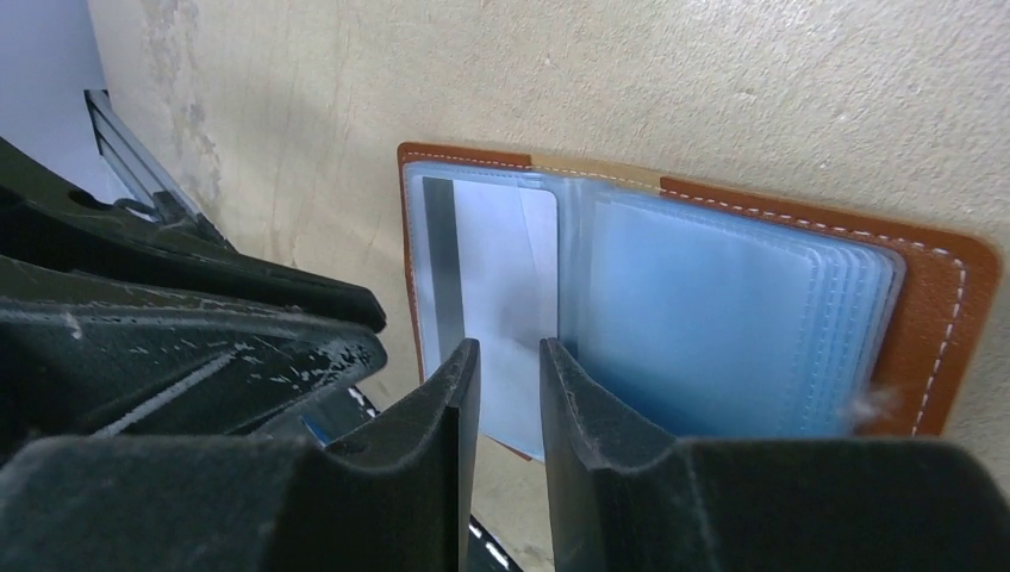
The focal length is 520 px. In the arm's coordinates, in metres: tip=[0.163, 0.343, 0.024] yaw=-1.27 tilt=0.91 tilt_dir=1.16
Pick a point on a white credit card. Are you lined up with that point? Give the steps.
White credit card: pixel (505, 255)
Spot straight below the gripper: (531, 337)
Gap right in the picture ≈ -0.009 m
Gap up in the picture ≈ 0.024 m
Picture right, in the arm's axes = (cos(yaw), sin(yaw)) = (cos(-1.27), sin(-1.27)) = (0.296, -0.955)
Picture up, in the arm's axes = (-sin(yaw), cos(yaw)) = (0.955, 0.296)
Move = gap right · picture right + gap up · picture up = -0.009 · (0.296, -0.955) + 0.024 · (0.955, 0.296) = (0.020, 0.016) m
New position = tip + move = (0.163, 0.343) + (0.020, 0.016) = (0.183, 0.359) m
Length of the move = √(0.020² + 0.016²) = 0.026 m
Lined up (within 0.02 m)? 0.026 ≥ 0.02, so no
